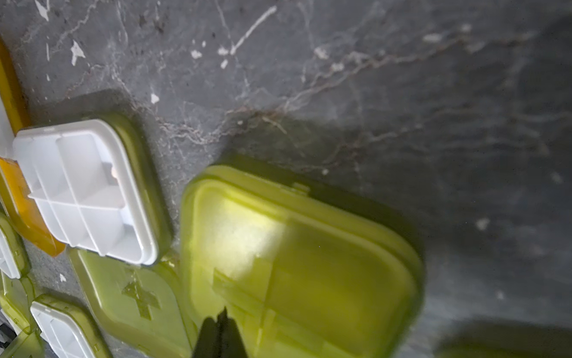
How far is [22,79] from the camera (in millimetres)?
133

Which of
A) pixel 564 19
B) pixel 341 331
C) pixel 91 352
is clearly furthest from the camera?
pixel 91 352

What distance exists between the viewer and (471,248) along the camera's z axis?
0.299 feet

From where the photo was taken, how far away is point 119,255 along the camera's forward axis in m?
0.132

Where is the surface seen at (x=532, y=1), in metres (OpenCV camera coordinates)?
(0.046, -0.033, 0.067)

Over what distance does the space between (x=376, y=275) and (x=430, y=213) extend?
24 millimetres

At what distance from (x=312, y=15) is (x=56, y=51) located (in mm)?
122

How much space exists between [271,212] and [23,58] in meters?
0.157

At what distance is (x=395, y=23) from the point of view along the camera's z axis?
75mm

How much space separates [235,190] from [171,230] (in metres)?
0.066

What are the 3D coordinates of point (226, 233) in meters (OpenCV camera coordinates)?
(-0.020, 0.016, 0.092)

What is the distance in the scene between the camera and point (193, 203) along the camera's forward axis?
0.093m

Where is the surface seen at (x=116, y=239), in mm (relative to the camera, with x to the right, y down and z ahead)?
(-85, 29, 132)

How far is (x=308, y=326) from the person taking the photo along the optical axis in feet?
0.301

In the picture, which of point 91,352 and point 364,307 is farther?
point 91,352

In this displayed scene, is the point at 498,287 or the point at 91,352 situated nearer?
the point at 498,287

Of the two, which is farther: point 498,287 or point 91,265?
point 91,265

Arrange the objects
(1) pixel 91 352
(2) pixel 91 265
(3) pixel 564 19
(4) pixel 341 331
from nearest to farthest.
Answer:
(3) pixel 564 19
(4) pixel 341 331
(2) pixel 91 265
(1) pixel 91 352

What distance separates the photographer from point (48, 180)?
12.5 centimetres

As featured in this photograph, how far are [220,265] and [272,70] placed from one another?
6.2 cm

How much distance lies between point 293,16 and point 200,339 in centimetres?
8.8

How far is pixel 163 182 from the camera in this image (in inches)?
4.87

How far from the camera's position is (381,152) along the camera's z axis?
88 mm
